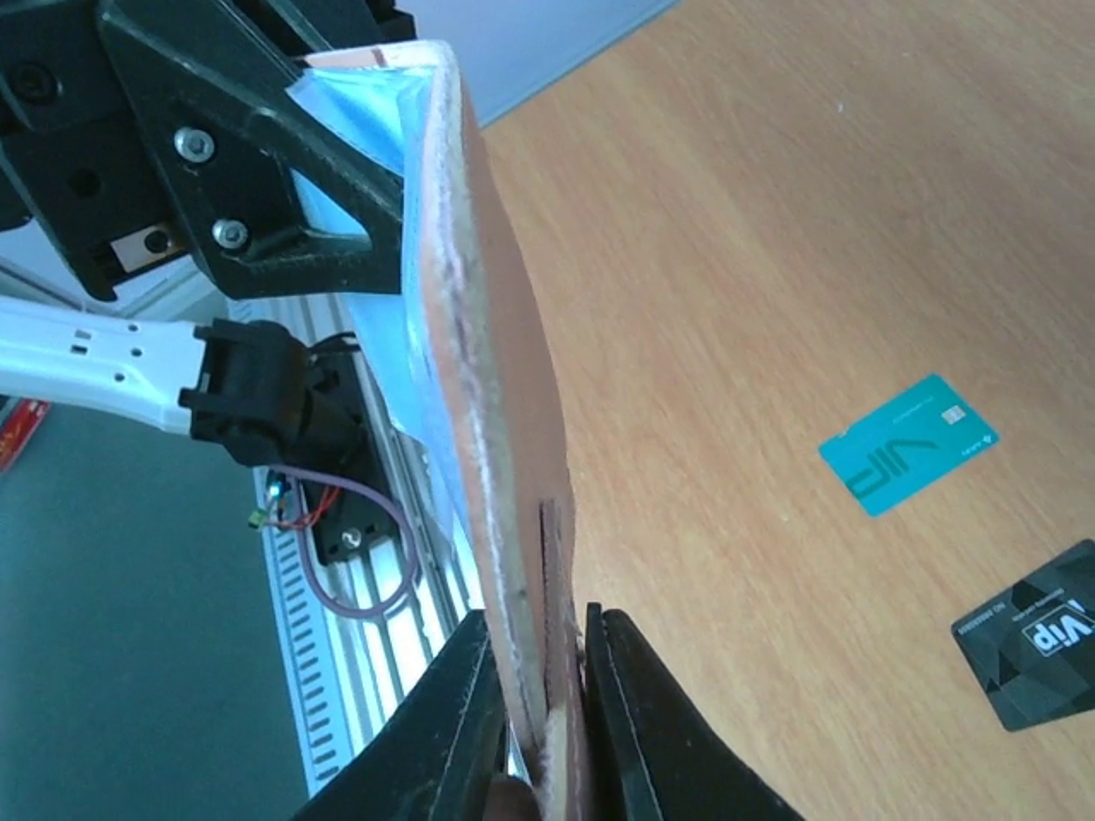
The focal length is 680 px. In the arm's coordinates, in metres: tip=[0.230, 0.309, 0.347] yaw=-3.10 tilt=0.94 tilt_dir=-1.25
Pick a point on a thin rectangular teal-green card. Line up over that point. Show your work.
Thin rectangular teal-green card: pixel (926, 431)
Going straight down, the gripper lands at: (753, 699)
Error right in the picture ≈ 0.117 m
Error up in the picture ≈ 0.145 m
Picture right, in the arm's axes = (cos(yaw), sin(yaw)) = (cos(-3.10), sin(-3.10)) = (-0.999, -0.042)
Picture up, in the arm's axes = (-sin(yaw), cos(yaw)) = (0.042, -0.999)
Move = error right × picture right + error up × picture up = 0.117 × (-0.999, -0.042) + 0.145 × (0.042, -0.999) = (-0.111, -0.150) m
New position = tip + move = (0.230, 0.309) + (-0.111, -0.150) = (0.119, 0.159) m
Distance to move = √((-0.111)² + (-0.150)²) = 0.187 m
Lined up before the move (within 0.02 m)? 0.187 ≥ 0.02, so no
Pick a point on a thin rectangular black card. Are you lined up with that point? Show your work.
Thin rectangular black card: pixel (1029, 640)
Going straight down, the gripper lands at: (753, 699)
Error right in the picture ≈ 0.141 m
Error up in the picture ≈ 0.027 m
Picture right, in the arm's axes = (cos(yaw), sin(yaw)) = (cos(-3.10), sin(-3.10)) = (-0.999, -0.042)
Picture up, in the arm's axes = (-sin(yaw), cos(yaw)) = (0.042, -0.999)
Move = error right × picture right + error up × picture up = 0.141 × (-0.999, -0.042) + 0.027 × (0.042, -0.999) = (-0.140, -0.033) m
New position = tip + move = (0.230, 0.309) + (-0.140, -0.033) = (0.090, 0.276) m
Distance to move = √((-0.140)² + (-0.033)²) = 0.144 m
Lined up (within 0.02 m)? 0.144 ≥ 0.02, so no
